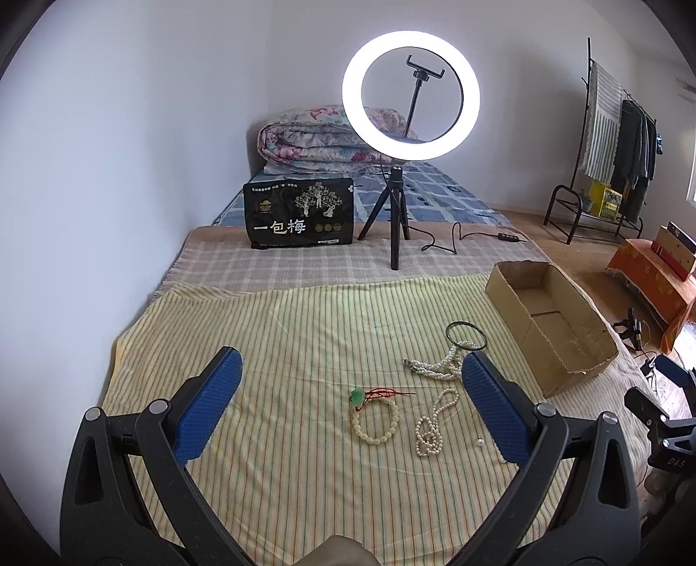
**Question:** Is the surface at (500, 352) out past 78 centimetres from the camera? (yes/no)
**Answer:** No.

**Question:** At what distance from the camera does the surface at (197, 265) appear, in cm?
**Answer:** 50.5 centimetres.

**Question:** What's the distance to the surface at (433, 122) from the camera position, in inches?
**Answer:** 59.4 inches.

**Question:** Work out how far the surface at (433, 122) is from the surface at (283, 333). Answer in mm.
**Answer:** 1705 millimetres.

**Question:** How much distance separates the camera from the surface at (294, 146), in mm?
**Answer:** 1093 millimetres.

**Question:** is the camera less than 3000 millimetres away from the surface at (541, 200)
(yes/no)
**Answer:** Yes.

